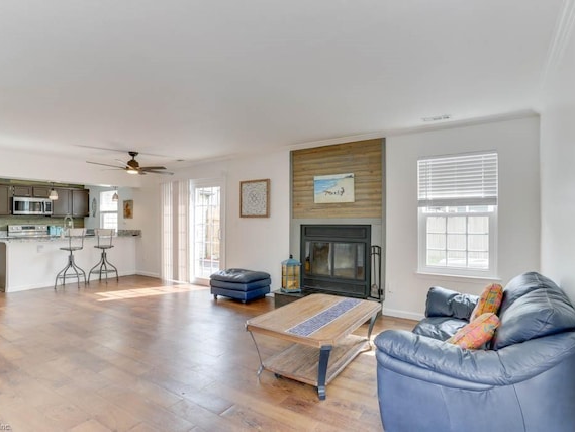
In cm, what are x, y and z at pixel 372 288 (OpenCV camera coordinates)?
(118, 101, 461)

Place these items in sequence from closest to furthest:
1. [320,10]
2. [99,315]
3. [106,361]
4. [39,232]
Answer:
[320,10], [106,361], [99,315], [39,232]

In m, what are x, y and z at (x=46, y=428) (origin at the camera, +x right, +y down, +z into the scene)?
(-1.49, 1.31, 2.11)

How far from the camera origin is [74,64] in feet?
8.39

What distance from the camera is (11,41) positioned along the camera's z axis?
2246mm

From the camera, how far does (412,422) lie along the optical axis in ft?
5.66

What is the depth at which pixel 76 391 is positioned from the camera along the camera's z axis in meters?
2.55

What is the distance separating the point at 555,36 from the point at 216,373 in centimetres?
345

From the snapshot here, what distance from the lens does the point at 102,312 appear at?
4666 millimetres

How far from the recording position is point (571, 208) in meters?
1.98

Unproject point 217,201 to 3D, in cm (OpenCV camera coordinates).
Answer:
(-135, -27, 652)

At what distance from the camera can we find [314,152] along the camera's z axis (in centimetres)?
516

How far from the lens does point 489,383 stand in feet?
5.07

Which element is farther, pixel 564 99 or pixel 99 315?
pixel 99 315

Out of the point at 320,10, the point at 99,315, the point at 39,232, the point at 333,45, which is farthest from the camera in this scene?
the point at 39,232

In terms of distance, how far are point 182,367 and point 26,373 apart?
1250 millimetres

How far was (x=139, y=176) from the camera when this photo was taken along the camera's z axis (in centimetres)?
785

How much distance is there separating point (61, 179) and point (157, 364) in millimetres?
4937

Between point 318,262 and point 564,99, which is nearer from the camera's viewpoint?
point 564,99

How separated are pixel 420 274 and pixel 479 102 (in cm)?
211

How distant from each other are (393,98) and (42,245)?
6.66 metres

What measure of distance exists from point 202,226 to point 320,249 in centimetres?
279

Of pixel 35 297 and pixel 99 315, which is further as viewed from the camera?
pixel 35 297
